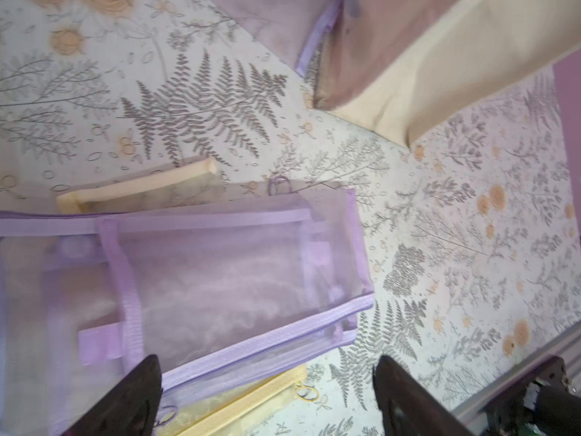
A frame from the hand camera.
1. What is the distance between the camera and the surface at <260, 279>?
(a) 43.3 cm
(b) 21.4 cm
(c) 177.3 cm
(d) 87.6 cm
b
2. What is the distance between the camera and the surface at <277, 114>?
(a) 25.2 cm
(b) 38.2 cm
a
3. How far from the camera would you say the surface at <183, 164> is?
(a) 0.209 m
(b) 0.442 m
a
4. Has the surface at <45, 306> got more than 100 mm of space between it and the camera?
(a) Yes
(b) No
a
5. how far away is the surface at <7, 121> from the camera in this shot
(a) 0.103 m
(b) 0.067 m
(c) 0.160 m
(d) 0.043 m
c
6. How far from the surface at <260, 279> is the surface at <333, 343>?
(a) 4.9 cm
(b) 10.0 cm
b
